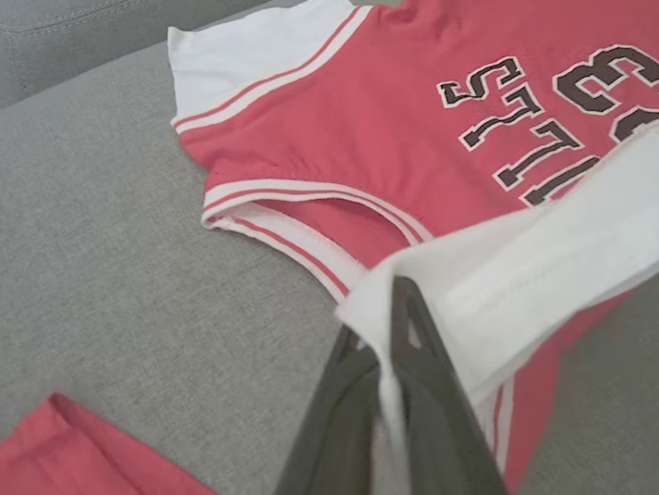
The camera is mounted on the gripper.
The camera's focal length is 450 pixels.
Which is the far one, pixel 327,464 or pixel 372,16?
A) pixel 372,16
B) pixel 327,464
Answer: A) pixel 372,16
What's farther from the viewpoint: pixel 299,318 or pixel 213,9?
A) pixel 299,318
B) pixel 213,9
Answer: B) pixel 213,9
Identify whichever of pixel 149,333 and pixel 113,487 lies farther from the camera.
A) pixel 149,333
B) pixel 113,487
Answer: A) pixel 149,333
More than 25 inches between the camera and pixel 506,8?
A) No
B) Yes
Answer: A) No
